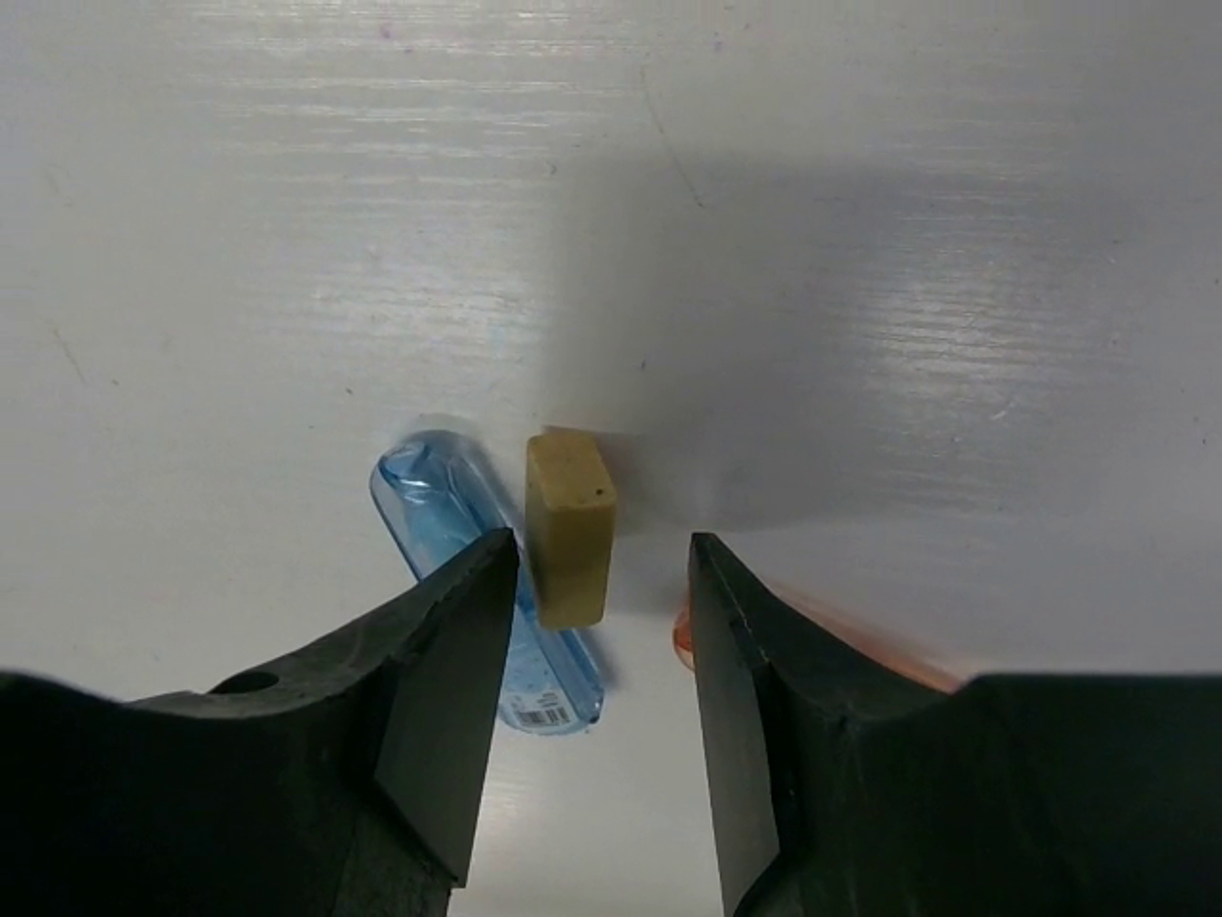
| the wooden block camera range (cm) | 13 |
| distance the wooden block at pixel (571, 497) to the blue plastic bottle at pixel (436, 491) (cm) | 3 |
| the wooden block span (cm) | 4 |
